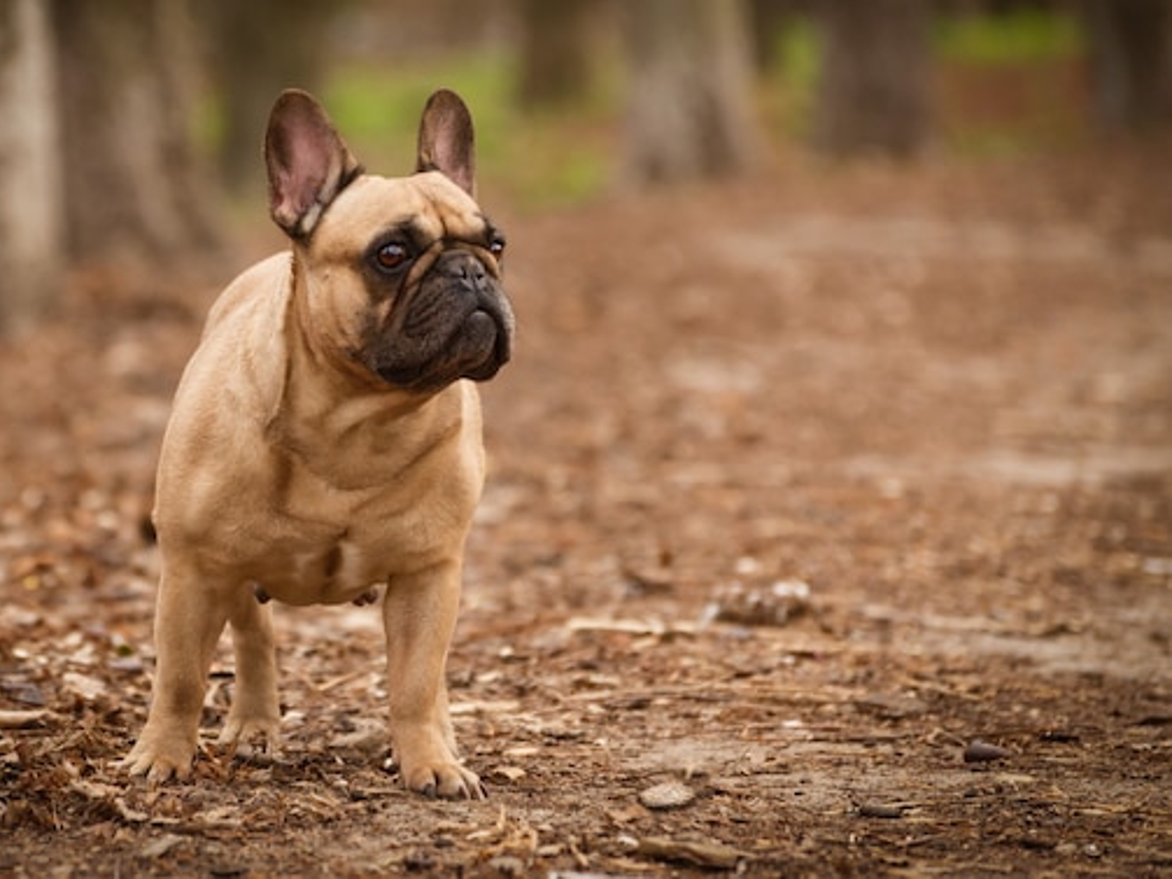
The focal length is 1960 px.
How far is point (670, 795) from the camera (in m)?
4.980
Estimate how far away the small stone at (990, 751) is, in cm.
541.0
